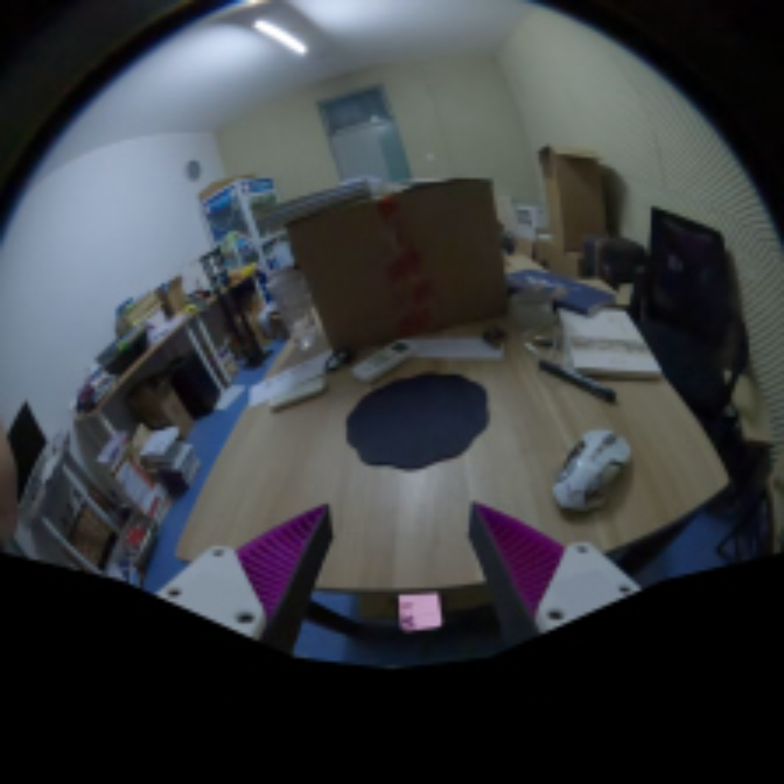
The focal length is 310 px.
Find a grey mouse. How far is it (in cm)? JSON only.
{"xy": [596, 467], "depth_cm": 25.8}
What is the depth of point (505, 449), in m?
0.36
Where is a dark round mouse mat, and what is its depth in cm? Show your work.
Pixel: (418, 421)
Opposite edges: (347, 439), (486, 405)
Size in pixels = √((486 - 347)² + (439 - 405)²) = 143 px
True size ≈ 21.1 cm
Depth = focal length · true size / size in pixels = 310 · 21.1 / 143 = 45.7 cm
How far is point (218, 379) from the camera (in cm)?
221.7
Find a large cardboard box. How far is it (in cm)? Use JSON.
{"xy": [407, 267], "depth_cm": 57.3}
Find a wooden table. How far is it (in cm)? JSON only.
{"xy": [334, 484], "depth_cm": 38.6}
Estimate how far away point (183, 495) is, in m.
1.40
